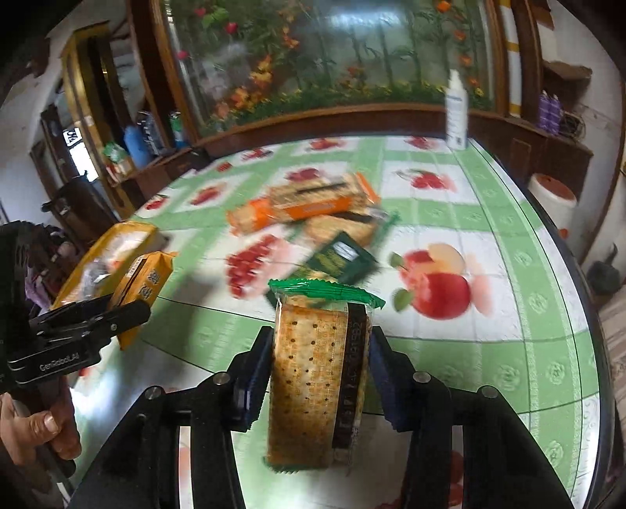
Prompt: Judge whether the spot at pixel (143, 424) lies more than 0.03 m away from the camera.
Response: Yes

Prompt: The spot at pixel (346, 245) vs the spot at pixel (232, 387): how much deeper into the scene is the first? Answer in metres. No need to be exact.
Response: 0.14

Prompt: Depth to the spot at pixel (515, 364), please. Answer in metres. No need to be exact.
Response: 0.12

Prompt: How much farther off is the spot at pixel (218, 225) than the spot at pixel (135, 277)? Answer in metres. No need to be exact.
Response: 0.17

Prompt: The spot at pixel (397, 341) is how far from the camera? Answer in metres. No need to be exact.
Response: 0.16

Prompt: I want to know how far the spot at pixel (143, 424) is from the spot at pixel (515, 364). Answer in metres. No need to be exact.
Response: 0.21

